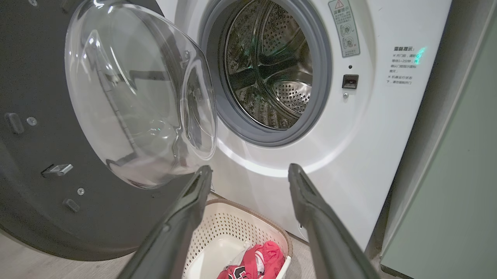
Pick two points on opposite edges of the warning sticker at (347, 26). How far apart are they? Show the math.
Real size ≈ 2.5 cm
Endpoints: (337, 29), (355, 24)
Size in pixels = sqrt((355 - 337)^2 + (29 - 24)^2) = 19 px
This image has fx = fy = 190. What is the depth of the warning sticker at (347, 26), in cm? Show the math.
Distance = focal length * real size / size in pixels = 190 * 2.5 / 19 = 25.0 cm
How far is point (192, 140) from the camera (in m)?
0.309
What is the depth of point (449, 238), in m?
0.309
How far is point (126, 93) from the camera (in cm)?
23.0
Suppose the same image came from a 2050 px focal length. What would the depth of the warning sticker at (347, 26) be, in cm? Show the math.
Distance = focal length * real size / size in pixels = 2050 * 2.5 / 19 = 269.7 cm
